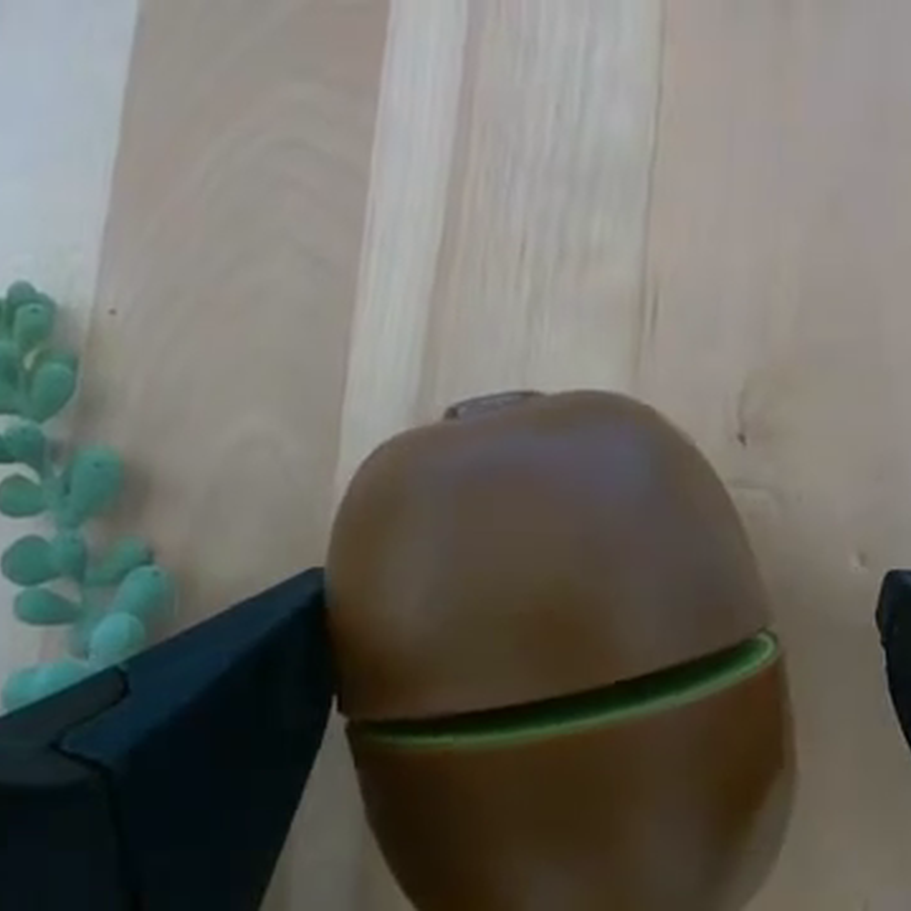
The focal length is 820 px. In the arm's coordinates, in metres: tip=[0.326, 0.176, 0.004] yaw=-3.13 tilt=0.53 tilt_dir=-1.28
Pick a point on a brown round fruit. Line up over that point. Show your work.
Brown round fruit: at (547, 636)
Spot straight below the gripper: (617, 605)
Error right in the image ~ -0.006 m
Error up in the image ~ -0.003 m
Image right, in the arm's axes = (cos(yaw), sin(yaw)) = (cos(-3.13), sin(-3.13)) = (-1.000, -0.012)
Image up, in the arm's axes = (-sin(yaw), cos(yaw)) = (0.012, -1.000)
Move = error right * image right + error up * image up = -0.006 * (-1.000, -0.012) + (-0.003) * (0.012, -1.000) = (0.006, 0.003) m
Target = tip + move = (0.326, 0.176) + (0.006, 0.003) = (0.332, 0.179) m
Length of the move = sqrt(0.006**2 + 0.003**2) = 0.007 m
Lined up already (within 0.02 m)? 0.007 < 0.02, so yes
